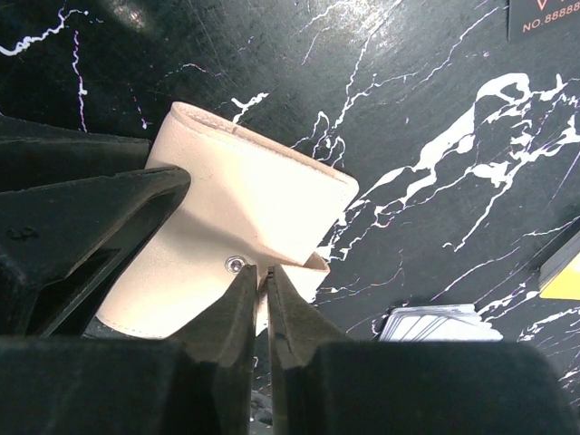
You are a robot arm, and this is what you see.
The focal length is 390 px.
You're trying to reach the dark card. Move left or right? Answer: right
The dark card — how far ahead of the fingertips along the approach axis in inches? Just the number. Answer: 2.2
